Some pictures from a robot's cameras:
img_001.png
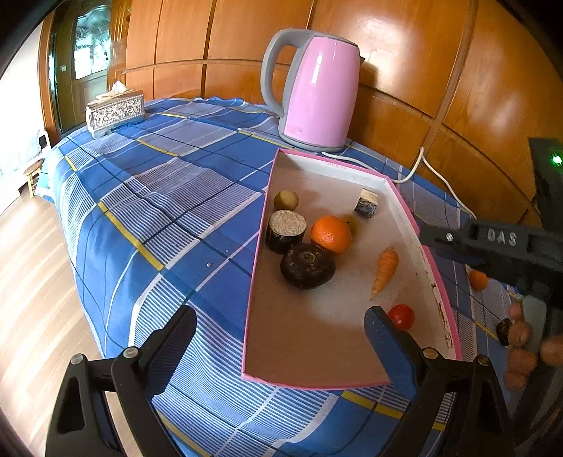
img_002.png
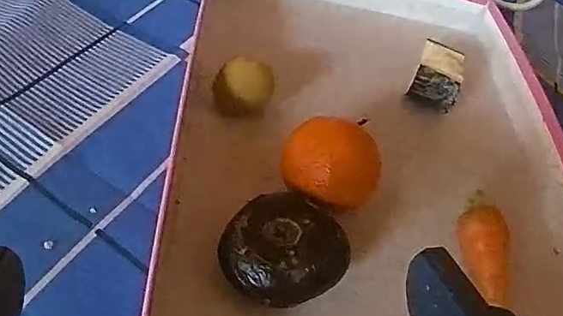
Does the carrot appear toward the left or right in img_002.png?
right

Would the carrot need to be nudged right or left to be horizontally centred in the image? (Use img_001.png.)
left

